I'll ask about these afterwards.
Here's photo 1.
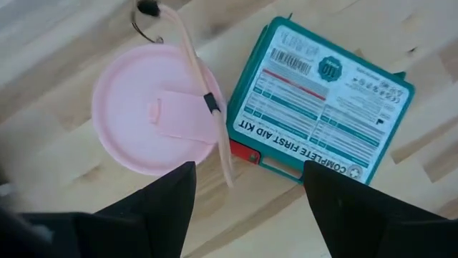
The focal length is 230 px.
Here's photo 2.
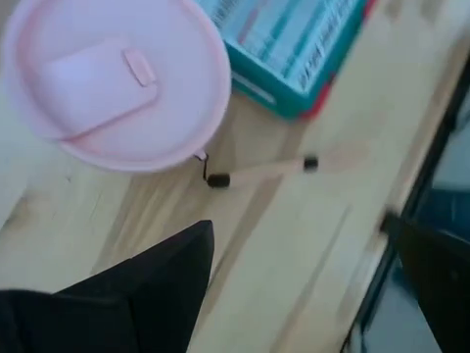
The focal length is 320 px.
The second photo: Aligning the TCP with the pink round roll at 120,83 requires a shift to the left.
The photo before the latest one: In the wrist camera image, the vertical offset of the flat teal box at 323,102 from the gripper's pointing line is 10 millimeters up.
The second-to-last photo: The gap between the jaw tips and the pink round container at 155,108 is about 85 millimeters.
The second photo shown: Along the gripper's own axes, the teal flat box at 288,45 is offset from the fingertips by 5 millimeters left, 67 millimeters up and 127 millimeters forward.
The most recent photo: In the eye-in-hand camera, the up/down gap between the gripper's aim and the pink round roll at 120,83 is 48 millimeters up.
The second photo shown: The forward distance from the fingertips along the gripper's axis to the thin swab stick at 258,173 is 144 millimeters.
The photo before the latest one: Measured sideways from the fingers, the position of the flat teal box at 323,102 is 70 millimeters right.
